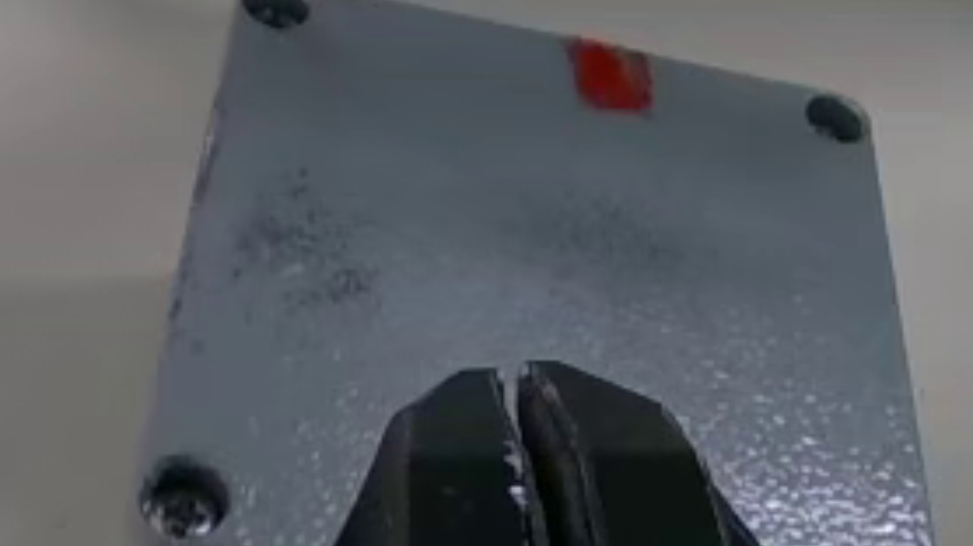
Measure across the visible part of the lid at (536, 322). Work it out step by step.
Physical span ≈ 7.7 cm
Opposite edges: (184, 255), (912, 395)
Span in the image = √((912 − 184)² + (395 − 255)²) = 741 px
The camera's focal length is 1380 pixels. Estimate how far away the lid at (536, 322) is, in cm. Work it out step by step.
Distance = focal length × physical span / span in the image = 1380 × 7.7 / 741 = 14.3 cm
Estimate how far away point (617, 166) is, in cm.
14.9
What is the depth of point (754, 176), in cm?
15.3
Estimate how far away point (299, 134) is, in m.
0.142
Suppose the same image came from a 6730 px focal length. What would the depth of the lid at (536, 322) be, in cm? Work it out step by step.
Distance = focal length × physical span / span in the image = 6730 × 7.7 / 741 = 69.9 cm
